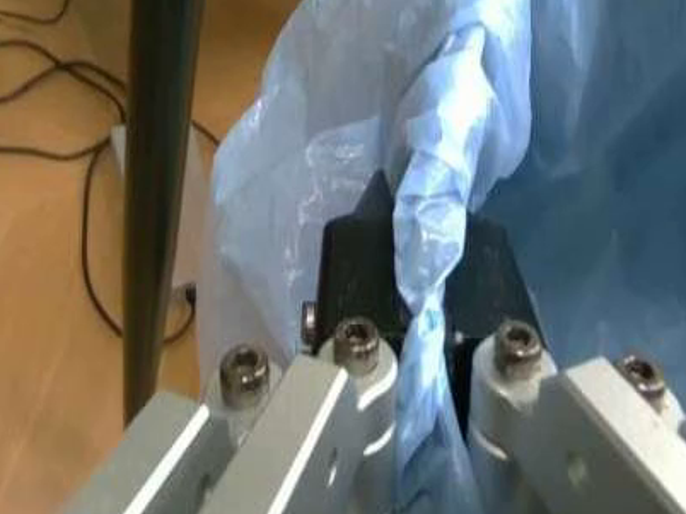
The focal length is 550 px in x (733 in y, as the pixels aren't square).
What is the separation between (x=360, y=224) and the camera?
0.112m

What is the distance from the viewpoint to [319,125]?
146 millimetres

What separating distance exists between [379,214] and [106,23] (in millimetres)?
1109

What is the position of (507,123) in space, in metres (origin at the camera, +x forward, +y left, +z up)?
(0.121, -0.037, 0.022)

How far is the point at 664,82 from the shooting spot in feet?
0.588

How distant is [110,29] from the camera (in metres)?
1.059

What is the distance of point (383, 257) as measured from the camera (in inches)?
4.20

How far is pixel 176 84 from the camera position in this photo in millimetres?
387

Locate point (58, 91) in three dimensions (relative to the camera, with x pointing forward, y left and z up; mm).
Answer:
(973, 498, 219)

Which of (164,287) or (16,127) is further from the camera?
(16,127)

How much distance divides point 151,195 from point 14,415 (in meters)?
0.473

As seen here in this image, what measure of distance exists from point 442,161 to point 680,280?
0.162 meters

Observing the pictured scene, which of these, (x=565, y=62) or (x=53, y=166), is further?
(x=53, y=166)

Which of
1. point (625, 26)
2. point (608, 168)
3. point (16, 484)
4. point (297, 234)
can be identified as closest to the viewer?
point (297, 234)

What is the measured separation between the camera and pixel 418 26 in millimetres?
111

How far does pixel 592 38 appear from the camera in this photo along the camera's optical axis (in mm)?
165

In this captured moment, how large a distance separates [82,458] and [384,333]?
0.782m

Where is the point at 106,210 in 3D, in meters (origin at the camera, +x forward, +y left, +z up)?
(0.916, 0.385, 0.058)

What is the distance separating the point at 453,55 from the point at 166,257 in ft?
1.402

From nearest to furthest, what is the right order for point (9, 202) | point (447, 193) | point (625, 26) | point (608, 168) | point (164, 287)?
point (447, 193), point (625, 26), point (608, 168), point (164, 287), point (9, 202)

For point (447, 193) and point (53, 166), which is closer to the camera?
point (447, 193)

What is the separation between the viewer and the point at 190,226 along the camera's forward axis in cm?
89.3

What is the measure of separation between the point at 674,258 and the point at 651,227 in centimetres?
1.3
